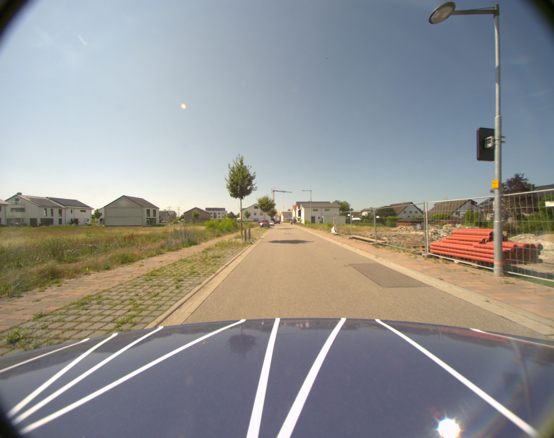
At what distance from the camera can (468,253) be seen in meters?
5.35

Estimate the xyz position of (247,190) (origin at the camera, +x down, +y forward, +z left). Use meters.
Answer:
(-2.14, 13.40, 2.12)

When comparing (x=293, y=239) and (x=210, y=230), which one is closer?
(x=293, y=239)

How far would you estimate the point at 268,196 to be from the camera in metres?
34.1

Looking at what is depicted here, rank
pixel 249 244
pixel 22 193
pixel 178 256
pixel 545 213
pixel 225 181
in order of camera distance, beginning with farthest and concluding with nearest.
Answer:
pixel 22 193 → pixel 225 181 → pixel 249 244 → pixel 178 256 → pixel 545 213

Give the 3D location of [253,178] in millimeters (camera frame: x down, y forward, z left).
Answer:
(-3053, 13929, 1786)

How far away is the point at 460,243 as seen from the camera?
5761 millimetres

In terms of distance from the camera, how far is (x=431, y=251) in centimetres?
657

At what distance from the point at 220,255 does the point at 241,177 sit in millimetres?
6304

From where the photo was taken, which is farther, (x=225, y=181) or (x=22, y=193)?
(x=22, y=193)

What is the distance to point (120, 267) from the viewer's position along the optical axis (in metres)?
6.45

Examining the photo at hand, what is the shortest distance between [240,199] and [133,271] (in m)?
8.50

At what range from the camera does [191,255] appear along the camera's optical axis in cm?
905

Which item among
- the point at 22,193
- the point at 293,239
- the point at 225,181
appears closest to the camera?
the point at 225,181

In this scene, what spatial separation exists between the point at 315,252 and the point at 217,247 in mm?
5677

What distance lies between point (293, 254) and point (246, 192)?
662cm

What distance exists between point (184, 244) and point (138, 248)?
217cm

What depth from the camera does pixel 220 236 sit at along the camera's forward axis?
17626mm

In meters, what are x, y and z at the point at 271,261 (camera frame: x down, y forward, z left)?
(1.62, 7.84, 0.25)

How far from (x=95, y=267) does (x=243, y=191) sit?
8.84 m

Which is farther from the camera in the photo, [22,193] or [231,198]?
[22,193]

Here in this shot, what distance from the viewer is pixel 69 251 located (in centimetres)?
659

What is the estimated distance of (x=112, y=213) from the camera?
197 ft
